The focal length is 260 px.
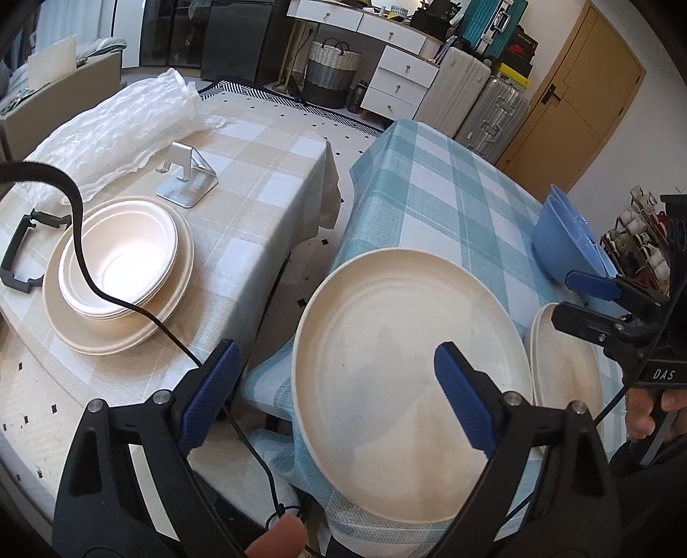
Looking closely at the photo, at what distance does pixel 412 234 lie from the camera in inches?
12.21

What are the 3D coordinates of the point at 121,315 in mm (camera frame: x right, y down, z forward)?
(-195, 44, 176)

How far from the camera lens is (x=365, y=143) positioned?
1.75 meters

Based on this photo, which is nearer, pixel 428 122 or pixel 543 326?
pixel 543 326

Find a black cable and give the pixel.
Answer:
(107,296)

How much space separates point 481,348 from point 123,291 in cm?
40.0

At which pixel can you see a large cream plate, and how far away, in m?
(408,378), 0.193 m

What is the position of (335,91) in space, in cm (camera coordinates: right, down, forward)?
(0.6, -153.9, 192.0)

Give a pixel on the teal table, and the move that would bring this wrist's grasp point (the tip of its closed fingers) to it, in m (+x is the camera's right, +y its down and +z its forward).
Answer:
[430,180], offset (0.166, -0.186, 0.289)

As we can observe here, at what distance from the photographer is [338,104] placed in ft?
6.70

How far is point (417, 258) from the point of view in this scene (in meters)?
0.25

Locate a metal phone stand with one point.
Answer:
(187, 183)

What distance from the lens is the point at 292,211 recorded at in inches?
17.57

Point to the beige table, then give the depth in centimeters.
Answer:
(258,241), 36.4 centimeters

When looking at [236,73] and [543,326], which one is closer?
[543,326]

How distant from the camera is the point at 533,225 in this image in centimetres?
51.4

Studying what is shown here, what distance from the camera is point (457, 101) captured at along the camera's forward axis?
5.396 ft

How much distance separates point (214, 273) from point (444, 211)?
34.2 centimetres

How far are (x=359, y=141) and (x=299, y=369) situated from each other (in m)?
1.89

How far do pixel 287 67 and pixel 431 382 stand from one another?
9.269 feet

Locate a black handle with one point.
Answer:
[17, 253]

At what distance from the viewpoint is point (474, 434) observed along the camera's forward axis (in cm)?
6.2

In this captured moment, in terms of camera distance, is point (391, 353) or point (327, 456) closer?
point (327, 456)
